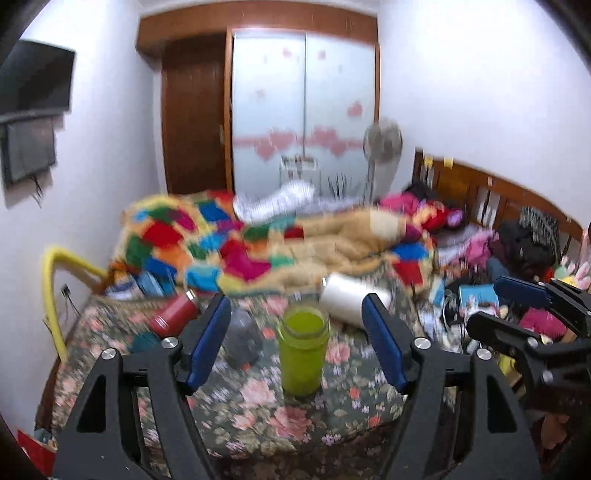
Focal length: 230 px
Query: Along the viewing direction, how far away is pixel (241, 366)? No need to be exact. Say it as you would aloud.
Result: fourteen inches
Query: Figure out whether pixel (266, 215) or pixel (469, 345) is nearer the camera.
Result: pixel (469, 345)
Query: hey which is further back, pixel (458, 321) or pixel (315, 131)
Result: pixel (315, 131)
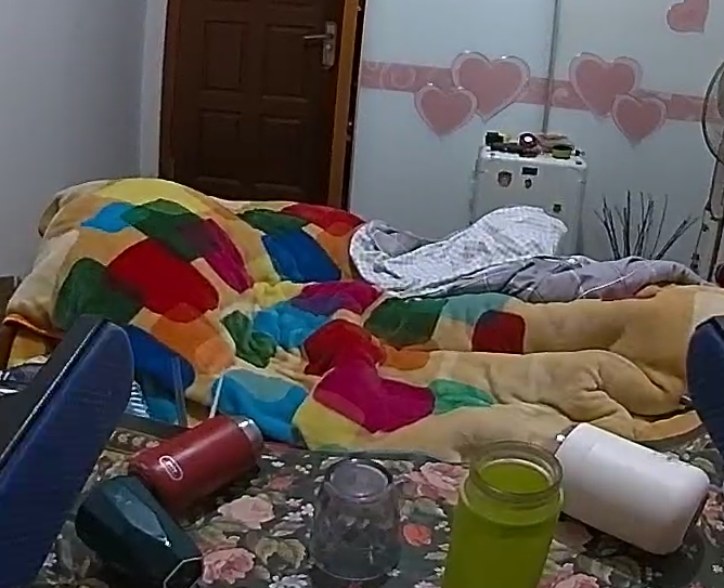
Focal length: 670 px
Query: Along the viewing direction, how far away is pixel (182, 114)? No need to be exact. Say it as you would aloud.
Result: one hundred seventeen inches
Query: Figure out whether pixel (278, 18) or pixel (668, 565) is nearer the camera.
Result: pixel (668, 565)
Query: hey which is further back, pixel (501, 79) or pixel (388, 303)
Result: pixel (501, 79)
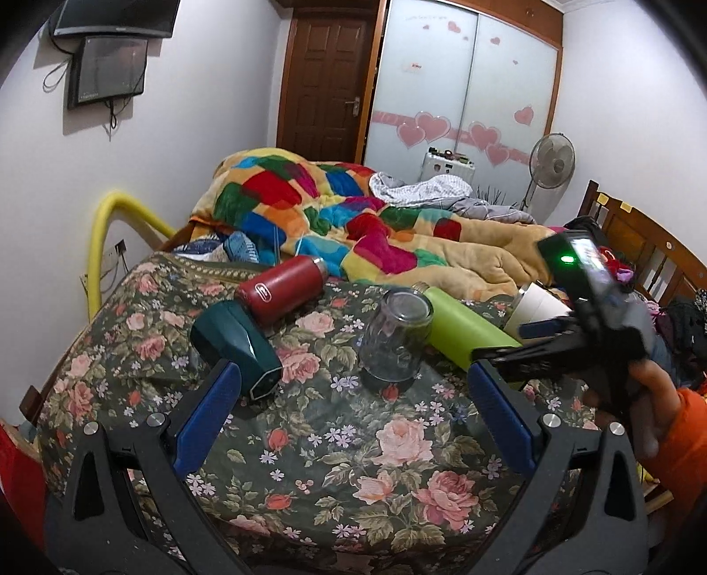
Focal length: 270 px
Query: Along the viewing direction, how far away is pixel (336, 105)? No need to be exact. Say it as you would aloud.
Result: eighty-eight inches
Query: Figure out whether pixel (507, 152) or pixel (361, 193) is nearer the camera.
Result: pixel (361, 193)
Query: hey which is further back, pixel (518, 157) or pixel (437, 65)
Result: pixel (518, 157)
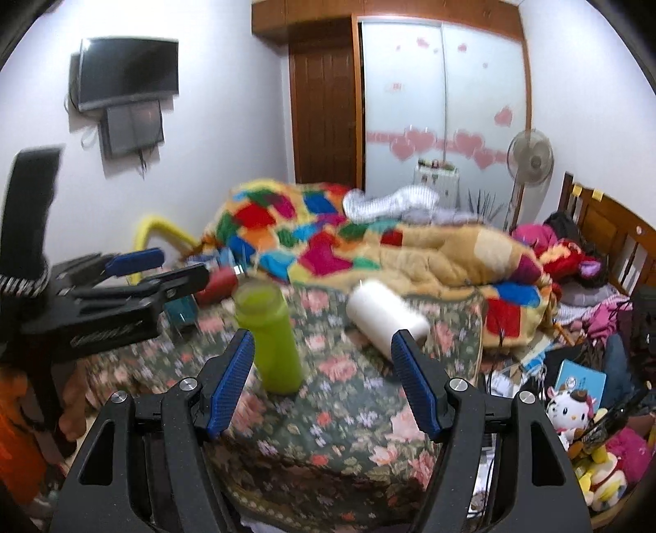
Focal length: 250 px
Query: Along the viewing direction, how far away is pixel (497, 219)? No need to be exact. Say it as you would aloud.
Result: seventy-one inches
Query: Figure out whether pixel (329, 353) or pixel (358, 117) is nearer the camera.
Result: pixel (329, 353)
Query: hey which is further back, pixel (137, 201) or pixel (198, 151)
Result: pixel (198, 151)
